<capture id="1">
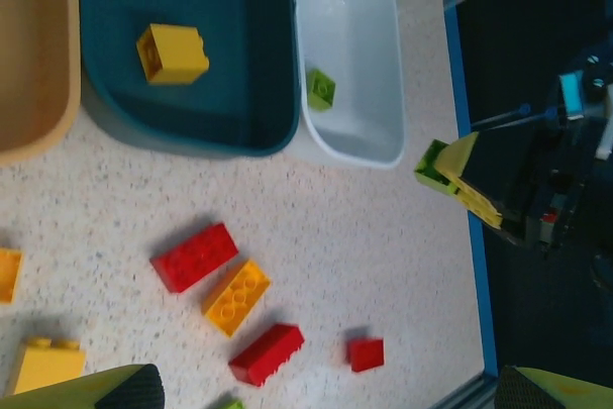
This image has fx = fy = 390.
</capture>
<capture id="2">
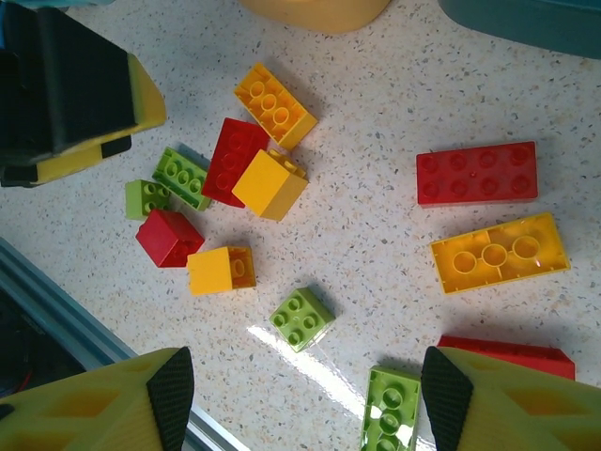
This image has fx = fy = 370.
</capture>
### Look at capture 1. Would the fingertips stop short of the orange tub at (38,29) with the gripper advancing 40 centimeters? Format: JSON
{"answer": false}

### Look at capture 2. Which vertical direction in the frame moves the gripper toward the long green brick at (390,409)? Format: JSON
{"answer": "down"}

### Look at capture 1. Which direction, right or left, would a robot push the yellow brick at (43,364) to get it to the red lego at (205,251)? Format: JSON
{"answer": "right"}

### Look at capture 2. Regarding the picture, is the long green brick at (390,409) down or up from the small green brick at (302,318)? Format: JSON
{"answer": "down"}

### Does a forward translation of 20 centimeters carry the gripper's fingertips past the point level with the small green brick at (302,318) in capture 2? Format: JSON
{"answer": true}

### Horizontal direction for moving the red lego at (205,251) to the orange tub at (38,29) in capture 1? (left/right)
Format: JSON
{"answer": "left"}

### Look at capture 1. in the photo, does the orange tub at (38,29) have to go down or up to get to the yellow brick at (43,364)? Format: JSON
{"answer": "down"}

